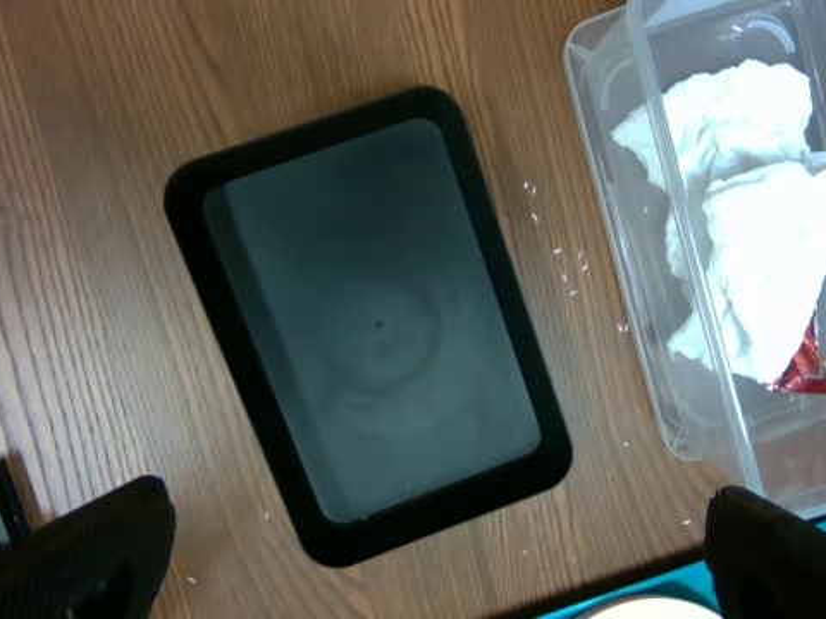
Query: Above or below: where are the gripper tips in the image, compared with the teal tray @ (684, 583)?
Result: above
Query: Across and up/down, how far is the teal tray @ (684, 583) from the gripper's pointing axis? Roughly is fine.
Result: 7in to the right / 12in down
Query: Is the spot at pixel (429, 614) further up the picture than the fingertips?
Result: no
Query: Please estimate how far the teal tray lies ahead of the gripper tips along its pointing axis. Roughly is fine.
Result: 9in
